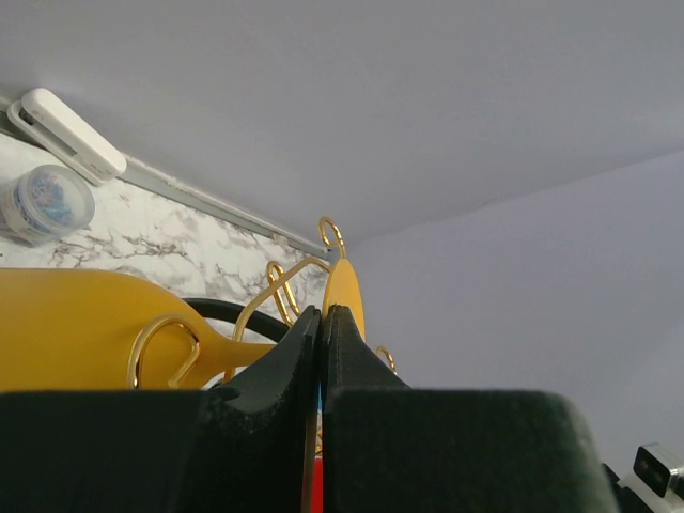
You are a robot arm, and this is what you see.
Input: Tell me how far into the scene the point at <18, 51> sits, measured from the camera. In inches, please. Just the number.
Output: 13.8
Input: Tell me how far into the scene the point at <181, 18> sits, measured from the camera. In inches, please. Just the number.
Output: 13.7
Input: Tell me how far into the scene the point at <251, 231> sits, measured from the camera. In inches, please. Just the number.
Output: 29.2
Input: Tell me how far into the scene the point at <102, 63> sits, measured from the camera. In inches, please. Just the number.
Output: 14.9
Input: Tell me how far into the scene the point at <263, 387> sits, measured from the camera. In inches, please. Just the number.
Output: 3.0
